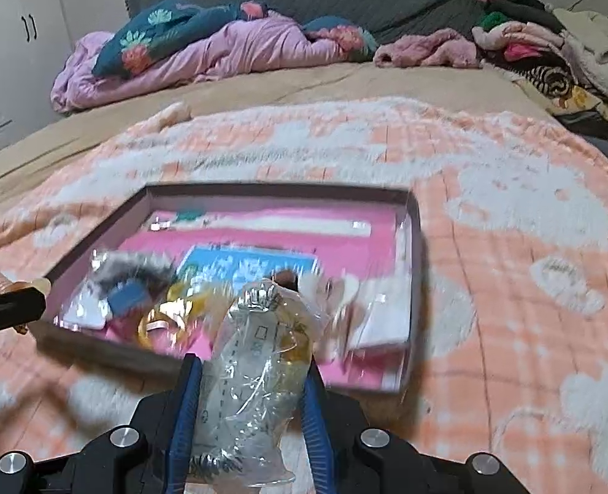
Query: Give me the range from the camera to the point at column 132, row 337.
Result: 0.255 metres
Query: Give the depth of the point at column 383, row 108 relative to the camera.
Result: 0.747 metres
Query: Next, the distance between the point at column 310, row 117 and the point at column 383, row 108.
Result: 0.162 metres
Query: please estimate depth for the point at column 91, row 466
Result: 0.058 metres
